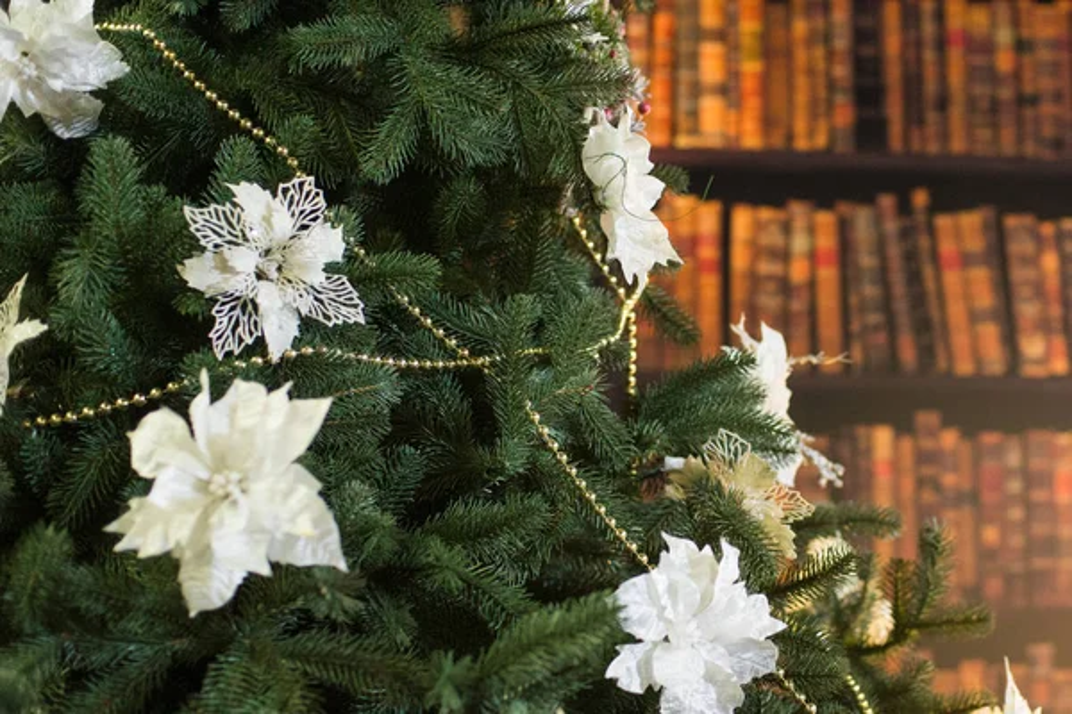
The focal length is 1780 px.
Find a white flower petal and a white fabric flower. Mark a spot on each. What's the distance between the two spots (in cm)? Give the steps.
White flower petal: at (277, 318), depth ≈ 191.0 cm
White fabric flower: at (229, 491), depth ≈ 169.8 cm
Gap in the image plane ≈ 17.1 cm
Depth gap = 191.0 − 169.8 = 21.2 cm
Total distance = √(gap in the image plane² + depth gap²) = √(17.1² + 21.2²) = 27.2 cm
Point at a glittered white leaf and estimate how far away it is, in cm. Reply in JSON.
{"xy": [234, 323], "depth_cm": 192.6}
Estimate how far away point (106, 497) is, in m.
1.854
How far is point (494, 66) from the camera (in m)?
2.108
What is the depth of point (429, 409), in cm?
209.7
